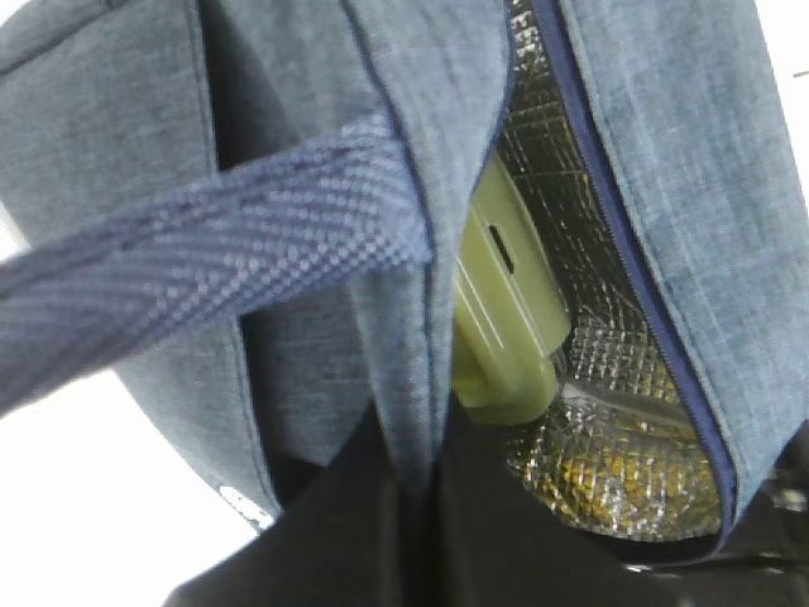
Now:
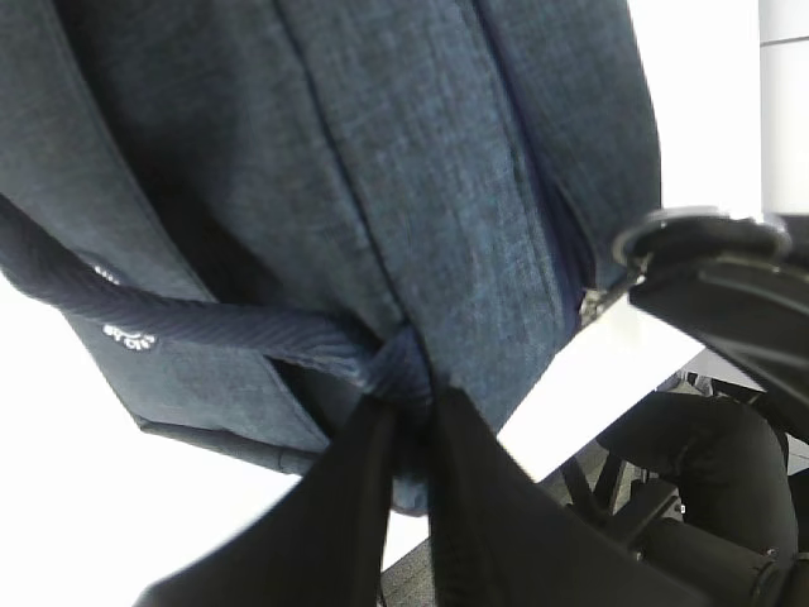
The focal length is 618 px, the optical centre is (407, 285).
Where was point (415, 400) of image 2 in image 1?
moved
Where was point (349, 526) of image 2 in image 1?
on the gripper
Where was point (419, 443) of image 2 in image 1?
moved
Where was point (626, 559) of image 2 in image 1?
on the gripper
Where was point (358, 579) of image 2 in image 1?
on the gripper
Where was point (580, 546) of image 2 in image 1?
on the gripper
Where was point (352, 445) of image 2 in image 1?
on the gripper
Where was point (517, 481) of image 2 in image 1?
on the gripper
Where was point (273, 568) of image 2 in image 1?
on the gripper
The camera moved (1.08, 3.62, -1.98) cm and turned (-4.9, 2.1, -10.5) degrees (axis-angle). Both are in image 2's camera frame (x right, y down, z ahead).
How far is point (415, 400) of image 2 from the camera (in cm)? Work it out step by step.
Same point in image 1: it moved, so can't triangulate
Depth ≈ 11.3 cm
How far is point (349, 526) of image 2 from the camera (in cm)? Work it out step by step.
Same point in image 1: it moves with the camera, so can't triangulate
Depth ≈ 7.3 cm
